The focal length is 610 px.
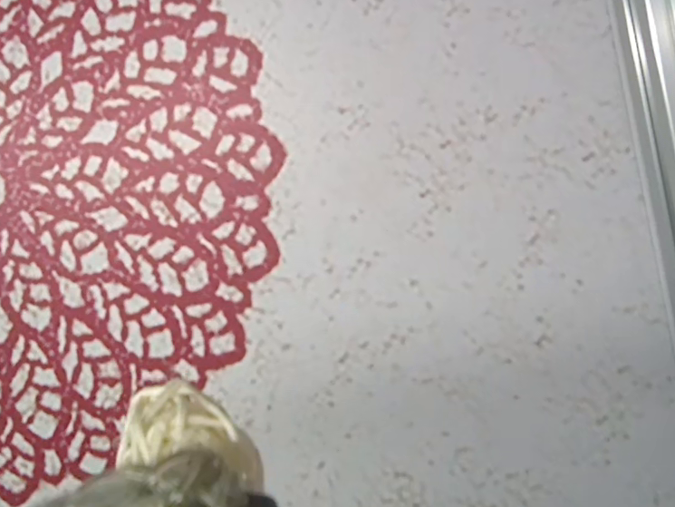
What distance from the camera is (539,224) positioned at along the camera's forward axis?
0.385 meters

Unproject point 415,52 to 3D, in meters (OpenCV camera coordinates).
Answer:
(0.044, -0.115, 0.371)

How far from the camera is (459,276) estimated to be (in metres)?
0.385

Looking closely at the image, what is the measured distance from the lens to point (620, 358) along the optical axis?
39.3cm

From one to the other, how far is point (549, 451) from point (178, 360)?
226 mm

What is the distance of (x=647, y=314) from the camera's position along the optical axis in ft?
1.284

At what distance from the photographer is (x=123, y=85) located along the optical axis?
0.362m

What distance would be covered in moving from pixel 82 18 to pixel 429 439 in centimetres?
32.5

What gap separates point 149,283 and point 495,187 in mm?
218

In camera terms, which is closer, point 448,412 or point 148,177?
point 148,177

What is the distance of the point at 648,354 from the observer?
393mm

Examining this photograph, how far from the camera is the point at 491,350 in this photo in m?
0.390

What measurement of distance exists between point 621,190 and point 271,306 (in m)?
0.214

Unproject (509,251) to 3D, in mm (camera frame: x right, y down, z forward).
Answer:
(98, -3, 385)

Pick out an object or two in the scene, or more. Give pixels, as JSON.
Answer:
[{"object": "string lights", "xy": [183, 436]}]

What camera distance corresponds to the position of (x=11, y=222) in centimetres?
36.6

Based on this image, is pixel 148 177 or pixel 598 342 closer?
pixel 148 177
